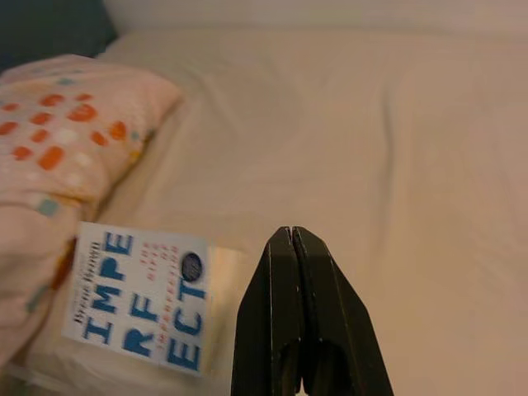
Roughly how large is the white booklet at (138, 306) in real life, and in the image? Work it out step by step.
Actual size ≈ 14.1 cm
Edges: (131, 356), (151, 232)
Size in pixels = √((151 - 131)² + (356 - 232)²) = 126 px
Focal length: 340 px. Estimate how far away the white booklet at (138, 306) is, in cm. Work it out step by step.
Distance from the camera = focal length · actual size / size in pixels = 340 · 14.1 / 126 = 38.0 cm
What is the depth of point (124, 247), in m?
0.418
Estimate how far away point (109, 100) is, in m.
0.563
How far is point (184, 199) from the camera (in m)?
0.524
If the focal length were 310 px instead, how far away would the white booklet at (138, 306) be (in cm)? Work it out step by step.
Distance from the camera = focal length · actual size / size in pixels = 310 · 14.1 / 126 = 34.7 cm
